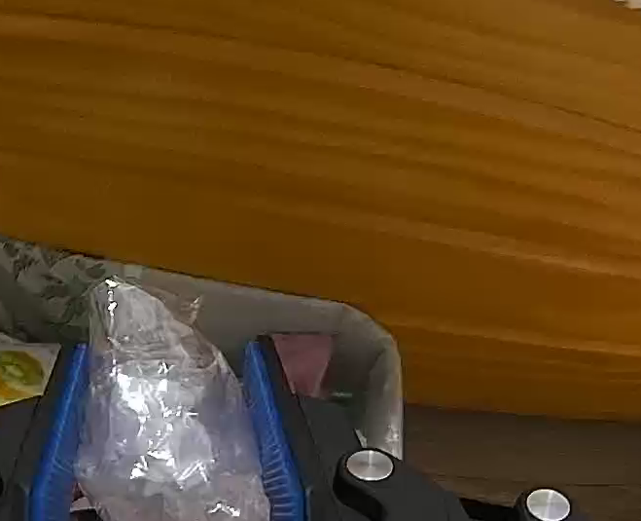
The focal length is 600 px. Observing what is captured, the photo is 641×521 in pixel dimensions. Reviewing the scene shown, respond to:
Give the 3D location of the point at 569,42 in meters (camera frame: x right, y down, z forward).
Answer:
(0.102, -0.080, 0.212)

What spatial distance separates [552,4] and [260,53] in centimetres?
11.7

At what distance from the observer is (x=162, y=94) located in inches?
9.53

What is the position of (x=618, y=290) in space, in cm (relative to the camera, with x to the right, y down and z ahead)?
(19.0, 2.2, 34.6)

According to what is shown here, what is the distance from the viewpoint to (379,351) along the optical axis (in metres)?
0.364

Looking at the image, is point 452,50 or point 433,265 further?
point 433,265

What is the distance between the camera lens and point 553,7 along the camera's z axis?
200 millimetres

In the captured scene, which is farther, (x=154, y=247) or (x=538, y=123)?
(x=154, y=247)

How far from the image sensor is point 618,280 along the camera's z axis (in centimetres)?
33.8

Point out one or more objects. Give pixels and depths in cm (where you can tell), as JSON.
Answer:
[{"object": "crumpled clear plastic wrapper", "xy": [162, 422]}, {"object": "bin", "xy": [378, 351], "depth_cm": 36.5}]

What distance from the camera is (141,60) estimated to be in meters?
0.227

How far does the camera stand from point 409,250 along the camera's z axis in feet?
1.056

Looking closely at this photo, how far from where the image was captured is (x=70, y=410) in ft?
0.296

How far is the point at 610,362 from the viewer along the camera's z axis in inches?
16.76

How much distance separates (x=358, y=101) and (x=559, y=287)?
0.609 ft

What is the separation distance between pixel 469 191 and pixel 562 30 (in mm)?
95

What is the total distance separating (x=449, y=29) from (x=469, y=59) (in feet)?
0.053

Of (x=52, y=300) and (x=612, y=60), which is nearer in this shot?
(x=612, y=60)
